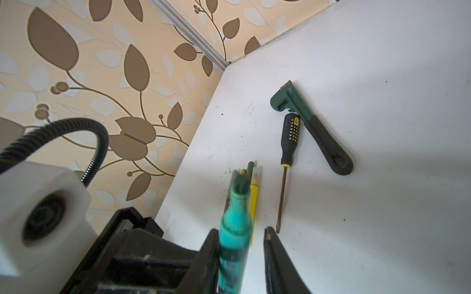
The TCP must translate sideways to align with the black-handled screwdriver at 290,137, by 8.6 centimetres to the right.
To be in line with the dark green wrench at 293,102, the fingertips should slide 10.6 centimetres to the right.
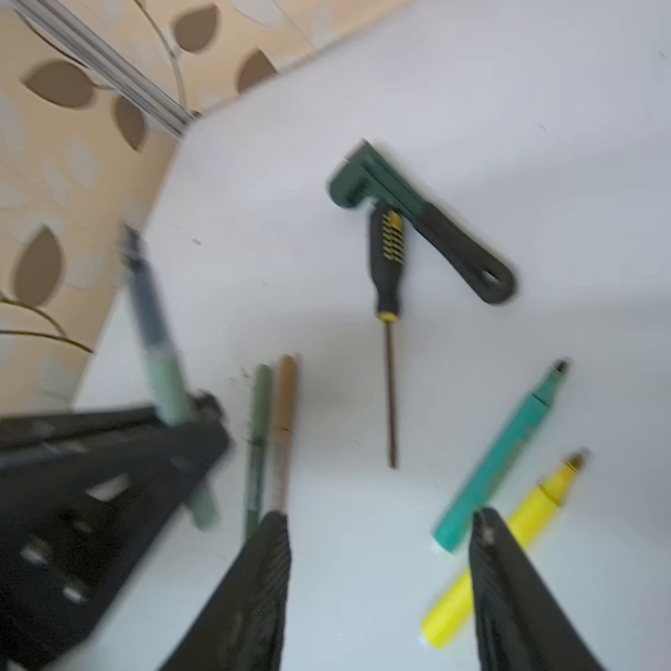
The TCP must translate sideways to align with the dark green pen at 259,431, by 9.4 centimetres to the left.
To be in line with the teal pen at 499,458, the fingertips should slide 6.8 centimetres to the right.
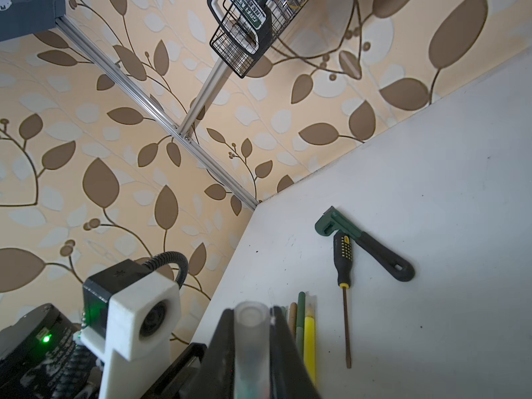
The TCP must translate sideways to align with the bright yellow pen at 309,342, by 8.5 centimetres to the right.
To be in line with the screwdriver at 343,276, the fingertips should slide 14.5 centimetres to the right.
